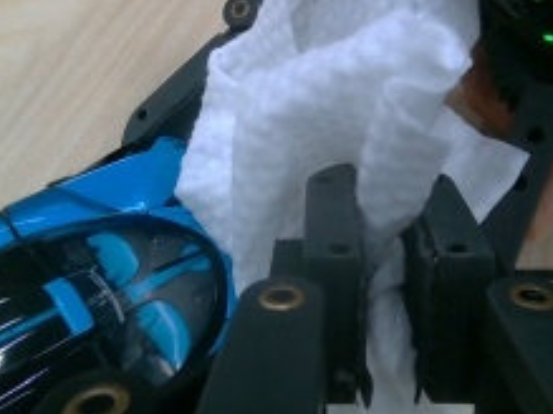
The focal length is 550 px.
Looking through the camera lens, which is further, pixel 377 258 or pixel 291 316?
pixel 377 258

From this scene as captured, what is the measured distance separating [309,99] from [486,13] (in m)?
0.05

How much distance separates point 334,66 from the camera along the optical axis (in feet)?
0.27

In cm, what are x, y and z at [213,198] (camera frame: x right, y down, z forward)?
(-1.1, -0.2, 10.1)

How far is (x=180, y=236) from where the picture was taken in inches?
4.86

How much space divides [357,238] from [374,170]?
0.01 metres

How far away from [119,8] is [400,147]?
147mm

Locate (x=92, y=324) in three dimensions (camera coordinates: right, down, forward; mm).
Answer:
(-33, 21, 104)

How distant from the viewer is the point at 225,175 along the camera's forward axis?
0.10 metres

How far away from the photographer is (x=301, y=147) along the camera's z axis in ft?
0.30

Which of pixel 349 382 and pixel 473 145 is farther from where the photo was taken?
pixel 473 145

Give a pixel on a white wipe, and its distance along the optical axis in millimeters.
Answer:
[344,87], 82 millimeters

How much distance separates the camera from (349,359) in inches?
2.97

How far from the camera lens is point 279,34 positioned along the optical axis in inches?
3.81

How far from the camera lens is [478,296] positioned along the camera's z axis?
7.2cm

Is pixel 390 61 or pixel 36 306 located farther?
pixel 36 306

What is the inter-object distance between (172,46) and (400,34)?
0.415 ft

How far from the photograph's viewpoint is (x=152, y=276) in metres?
0.12
